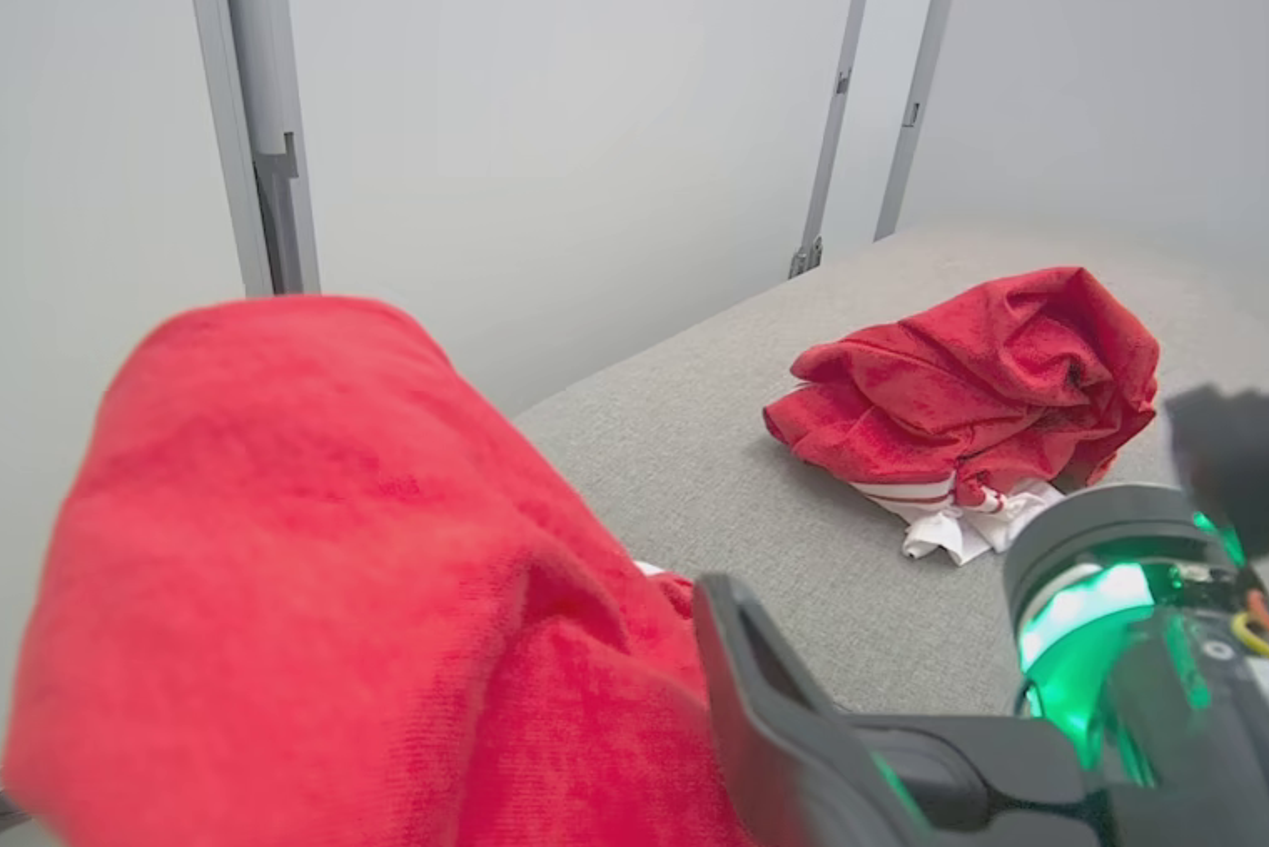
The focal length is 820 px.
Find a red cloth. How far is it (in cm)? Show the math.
Location: (992, 391)
Opposite edges: (943, 303), (986, 487)
Size in the image = sqrt((986 - 943)^2 + (487 - 303)^2) = 189 px
Actual size: about 9.3 cm
Distance = focal length * actual size / size in the image = 820 * 9.3 / 189 = 40.3 cm
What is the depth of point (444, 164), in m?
0.772
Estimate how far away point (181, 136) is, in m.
0.575
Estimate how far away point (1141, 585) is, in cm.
13.7
